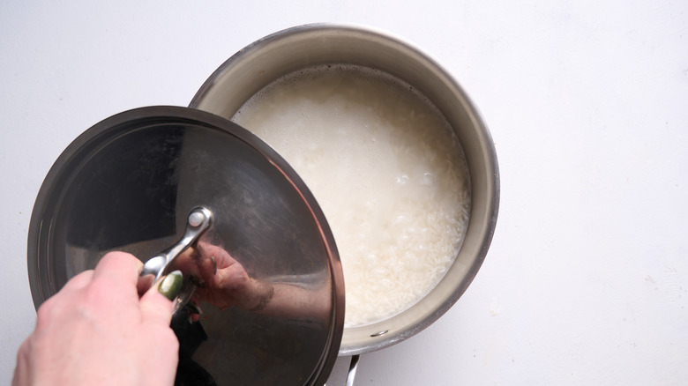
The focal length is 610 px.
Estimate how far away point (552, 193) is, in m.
0.47
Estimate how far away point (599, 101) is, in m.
0.49
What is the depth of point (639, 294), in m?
0.48
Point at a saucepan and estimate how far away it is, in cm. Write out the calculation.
Location: (425, 82)
Edge pixels: (295, 29), (473, 278)
Size in pixels = sqrt((473 - 295)^2 + (278 - 29)^2) = 306 px
True size: about 20.0 cm
Distance from the camera = focal length * true size / size in pixels = 610 * 20.0 / 306 = 39.9 cm
